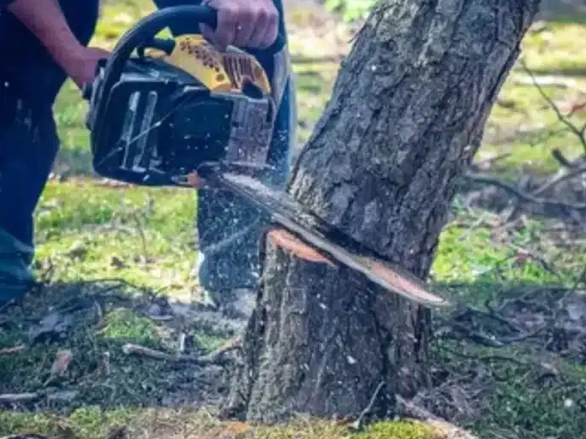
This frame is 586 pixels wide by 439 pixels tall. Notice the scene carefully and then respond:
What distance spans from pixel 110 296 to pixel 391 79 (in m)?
2.25

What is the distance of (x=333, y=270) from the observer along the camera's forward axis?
433 cm

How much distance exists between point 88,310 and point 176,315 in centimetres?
26

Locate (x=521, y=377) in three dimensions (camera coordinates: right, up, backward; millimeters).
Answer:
(547, -380, -5139)

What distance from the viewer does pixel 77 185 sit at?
342 inches

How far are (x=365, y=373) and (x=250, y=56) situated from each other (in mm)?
1406

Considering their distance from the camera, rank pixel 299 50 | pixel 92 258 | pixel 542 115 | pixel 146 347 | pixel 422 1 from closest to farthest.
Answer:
pixel 422 1 → pixel 146 347 → pixel 92 258 → pixel 542 115 → pixel 299 50

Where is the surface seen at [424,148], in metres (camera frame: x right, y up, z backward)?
(0.27, 0.14, -4.36)

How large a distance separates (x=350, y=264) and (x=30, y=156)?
97.1 inches

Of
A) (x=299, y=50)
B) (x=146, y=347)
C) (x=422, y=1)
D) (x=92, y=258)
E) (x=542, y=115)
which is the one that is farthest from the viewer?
(x=299, y=50)

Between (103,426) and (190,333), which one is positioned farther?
(190,333)

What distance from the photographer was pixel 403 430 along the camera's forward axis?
4368 millimetres

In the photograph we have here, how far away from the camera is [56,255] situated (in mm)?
7229

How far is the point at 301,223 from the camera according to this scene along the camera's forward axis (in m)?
4.40

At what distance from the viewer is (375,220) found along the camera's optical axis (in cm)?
438

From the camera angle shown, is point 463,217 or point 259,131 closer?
point 259,131

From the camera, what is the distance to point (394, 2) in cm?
443

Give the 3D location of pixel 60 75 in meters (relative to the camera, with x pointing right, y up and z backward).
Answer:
(-0.69, 0.43, -6.39)

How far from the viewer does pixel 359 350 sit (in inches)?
173

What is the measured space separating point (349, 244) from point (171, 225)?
3524mm

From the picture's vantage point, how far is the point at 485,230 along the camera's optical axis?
7.82 metres

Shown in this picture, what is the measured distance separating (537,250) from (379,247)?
3.15 meters

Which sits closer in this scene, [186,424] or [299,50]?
[186,424]
